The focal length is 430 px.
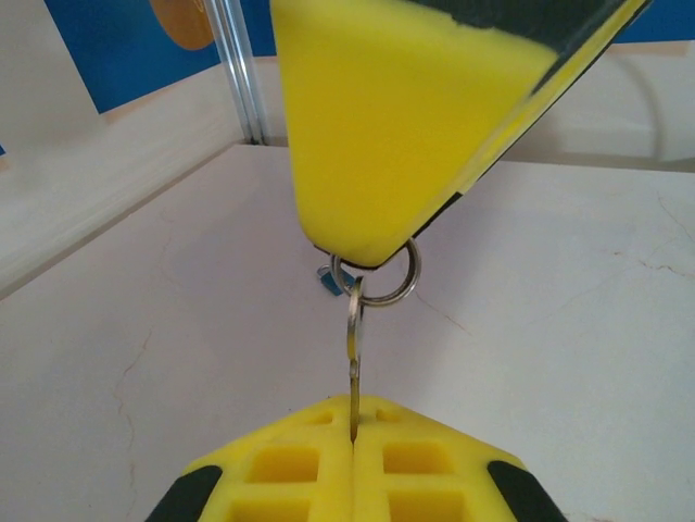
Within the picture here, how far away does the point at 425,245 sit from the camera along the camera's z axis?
1.459 ft

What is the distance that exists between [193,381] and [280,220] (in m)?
0.24

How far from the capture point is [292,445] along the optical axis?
0.07 meters

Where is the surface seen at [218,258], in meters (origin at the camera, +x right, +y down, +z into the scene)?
(-0.144, -0.002, 0.477)

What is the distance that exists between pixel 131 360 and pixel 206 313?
0.243ft

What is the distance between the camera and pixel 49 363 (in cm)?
37.7

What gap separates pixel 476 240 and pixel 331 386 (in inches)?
8.62

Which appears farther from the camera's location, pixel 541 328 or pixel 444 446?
pixel 541 328

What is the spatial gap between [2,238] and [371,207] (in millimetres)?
577

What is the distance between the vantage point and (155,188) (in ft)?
2.13

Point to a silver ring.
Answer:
(382, 285)

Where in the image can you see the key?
(355, 364)

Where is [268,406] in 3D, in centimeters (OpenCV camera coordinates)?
(-5.8, 10.6, 31.1)

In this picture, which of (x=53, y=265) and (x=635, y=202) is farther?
(x=53, y=265)

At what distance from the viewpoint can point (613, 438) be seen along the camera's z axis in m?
0.26

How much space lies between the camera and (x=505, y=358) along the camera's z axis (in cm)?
31.6

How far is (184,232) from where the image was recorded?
0.54 m

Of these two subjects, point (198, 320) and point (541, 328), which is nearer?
point (541, 328)

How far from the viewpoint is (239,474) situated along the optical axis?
6.2 cm
